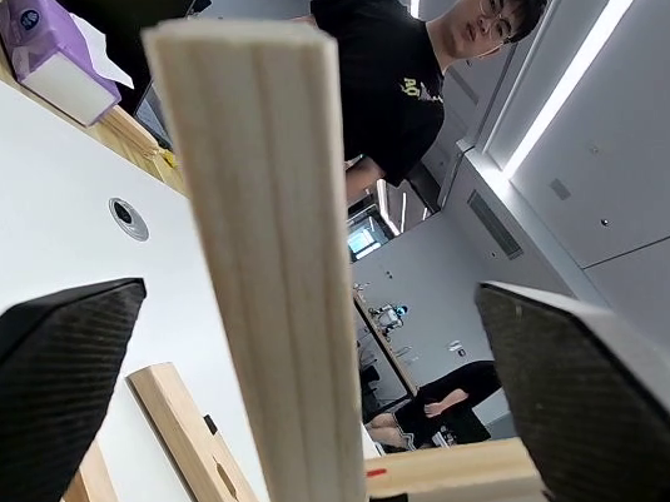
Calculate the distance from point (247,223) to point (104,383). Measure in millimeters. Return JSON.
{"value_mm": 52}
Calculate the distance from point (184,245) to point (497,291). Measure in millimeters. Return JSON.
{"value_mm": 553}
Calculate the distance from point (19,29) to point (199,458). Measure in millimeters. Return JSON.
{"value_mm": 506}
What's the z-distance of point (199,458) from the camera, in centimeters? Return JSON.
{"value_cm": 26.8}
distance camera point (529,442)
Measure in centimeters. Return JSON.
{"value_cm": 7.1}
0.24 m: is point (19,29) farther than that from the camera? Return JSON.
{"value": true}
